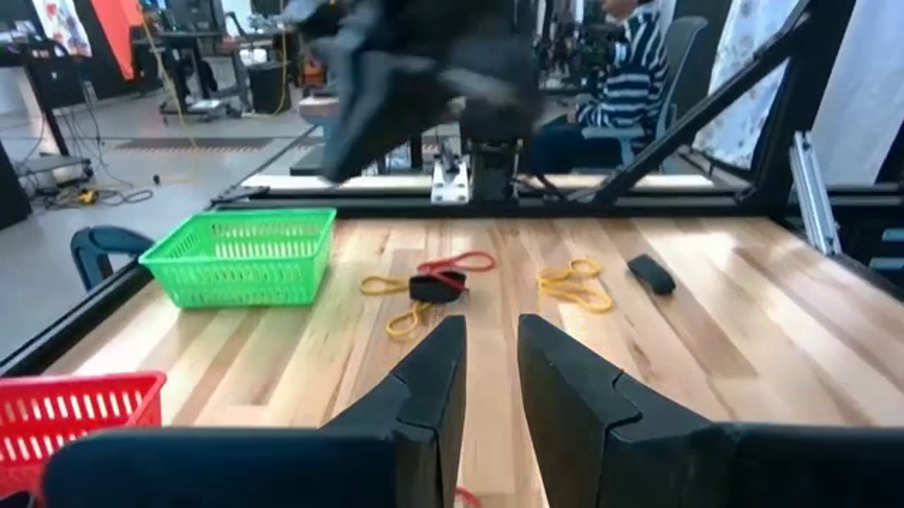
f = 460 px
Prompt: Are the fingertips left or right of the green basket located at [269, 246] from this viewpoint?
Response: Right.

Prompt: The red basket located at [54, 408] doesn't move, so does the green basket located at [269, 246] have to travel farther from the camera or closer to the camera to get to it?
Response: Closer.

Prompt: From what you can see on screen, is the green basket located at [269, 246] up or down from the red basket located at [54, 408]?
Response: Up.

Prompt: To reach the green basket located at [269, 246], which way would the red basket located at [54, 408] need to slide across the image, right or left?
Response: Right.

